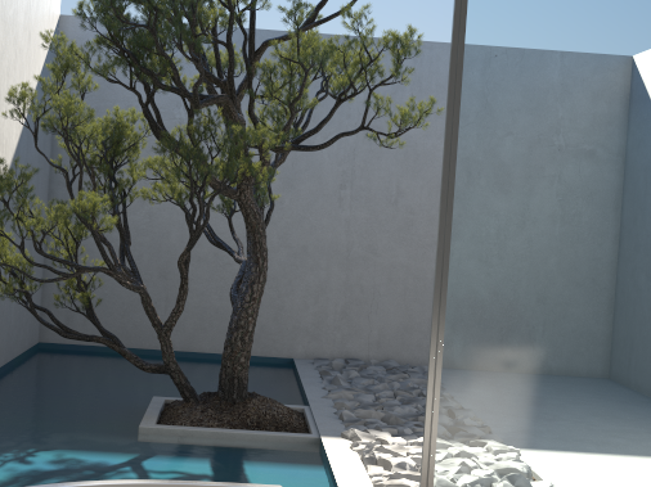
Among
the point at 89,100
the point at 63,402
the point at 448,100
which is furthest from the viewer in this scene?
the point at 89,100

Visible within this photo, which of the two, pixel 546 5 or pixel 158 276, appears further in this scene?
pixel 158 276

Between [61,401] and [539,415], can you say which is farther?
[61,401]

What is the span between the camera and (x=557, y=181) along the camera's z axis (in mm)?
3793

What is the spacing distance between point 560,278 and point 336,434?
2.85m

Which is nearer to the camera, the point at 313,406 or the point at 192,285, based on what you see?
the point at 313,406

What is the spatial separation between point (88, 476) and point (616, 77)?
2965 millimetres

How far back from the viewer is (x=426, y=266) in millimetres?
9695

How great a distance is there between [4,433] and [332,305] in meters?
4.10

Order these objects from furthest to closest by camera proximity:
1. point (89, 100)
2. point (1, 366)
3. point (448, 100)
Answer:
point (89, 100) → point (1, 366) → point (448, 100)

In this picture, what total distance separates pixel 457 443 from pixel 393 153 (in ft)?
19.8

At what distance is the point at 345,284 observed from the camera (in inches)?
380

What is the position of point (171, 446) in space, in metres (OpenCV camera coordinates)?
(-0.81, 1.07, 5.98)

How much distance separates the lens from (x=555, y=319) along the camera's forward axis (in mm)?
3806

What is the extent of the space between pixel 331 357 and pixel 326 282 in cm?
64

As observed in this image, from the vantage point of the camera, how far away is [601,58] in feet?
12.4

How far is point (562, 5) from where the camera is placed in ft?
12.4

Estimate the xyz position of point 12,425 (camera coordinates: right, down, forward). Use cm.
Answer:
(-172, 100, 619)

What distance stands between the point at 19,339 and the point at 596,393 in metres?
5.77

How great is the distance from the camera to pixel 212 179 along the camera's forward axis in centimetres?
660

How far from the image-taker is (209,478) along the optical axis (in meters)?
5.33

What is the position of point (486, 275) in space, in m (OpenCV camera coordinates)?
(0.53, 0.11, 3.79)

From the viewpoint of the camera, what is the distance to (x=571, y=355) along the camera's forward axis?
3.81m
